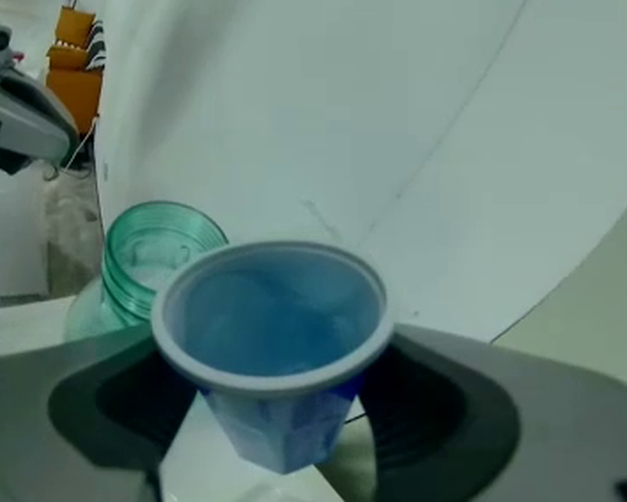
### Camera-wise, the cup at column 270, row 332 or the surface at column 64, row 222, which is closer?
cup at column 270, row 332

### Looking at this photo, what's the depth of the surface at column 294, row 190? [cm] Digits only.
21.9

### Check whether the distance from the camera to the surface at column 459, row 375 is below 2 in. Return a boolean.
False

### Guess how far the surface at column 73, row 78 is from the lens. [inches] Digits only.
35.3

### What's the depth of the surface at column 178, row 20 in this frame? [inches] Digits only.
13.0

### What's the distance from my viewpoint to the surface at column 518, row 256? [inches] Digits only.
5.0

